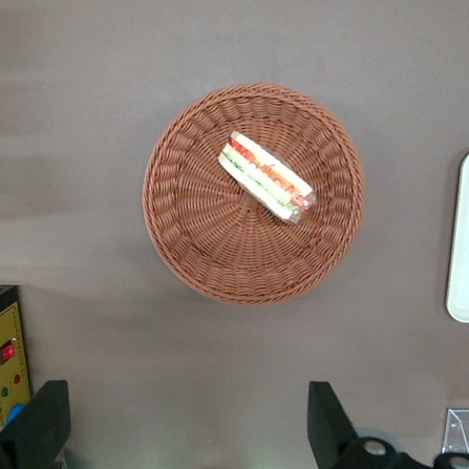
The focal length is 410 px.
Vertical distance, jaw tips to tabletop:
45.4 cm.
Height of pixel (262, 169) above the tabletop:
8.9 cm.
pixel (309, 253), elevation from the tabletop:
2.7 cm.
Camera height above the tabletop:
59.8 cm.
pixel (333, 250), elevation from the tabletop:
5.1 cm.
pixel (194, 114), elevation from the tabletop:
5.7 cm.
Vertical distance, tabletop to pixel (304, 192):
12.9 cm.
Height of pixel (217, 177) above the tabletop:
1.5 cm.
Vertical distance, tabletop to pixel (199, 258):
2.0 cm.
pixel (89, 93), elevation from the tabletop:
0.0 cm.
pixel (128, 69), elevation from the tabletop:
0.0 cm.
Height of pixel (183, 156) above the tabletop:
1.8 cm.
